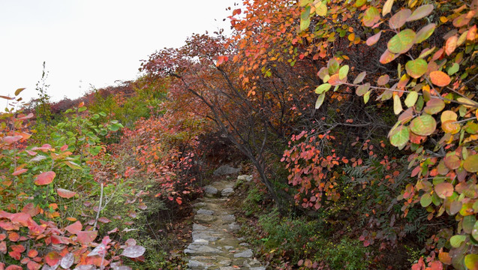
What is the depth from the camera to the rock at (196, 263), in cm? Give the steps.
Edge pixels: (187, 264), (206, 265)
True size across the view: about 29.0 cm
Size in pixels = sqrt((206 - 187)^2 + (265 - 264)^2) = 19 px
Focal length: about 330 px
Depth = focal length * true size / size in pixels = 330 * 29.0 / 19 = 503.7 cm
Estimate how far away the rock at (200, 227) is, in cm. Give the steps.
Edge pixels: (192, 227), (208, 227)
True size across the view: about 31.7 cm
Size in pixels = 208 - 192 = 16 px
Depth = focal length * true size / size in pixels = 330 * 31.7 / 16 = 653.8 cm
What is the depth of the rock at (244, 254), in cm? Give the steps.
Edge pixels: (234, 257), (252, 252)
True size across the view: about 30.8 cm
Size in pixels = sqrt((252 - 234)^2 + (257 - 252)^2) = 19 px
Depth = focal length * true size / size in pixels = 330 * 30.8 / 19 = 534.9 cm
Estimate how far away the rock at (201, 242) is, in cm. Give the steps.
Edge pixels: (192, 241), (209, 241)
True size across the view: about 30.7 cm
Size in pixels = 209 - 192 = 17 px
Depth = focal length * true size / size in pixels = 330 * 30.7 / 17 = 595.9 cm
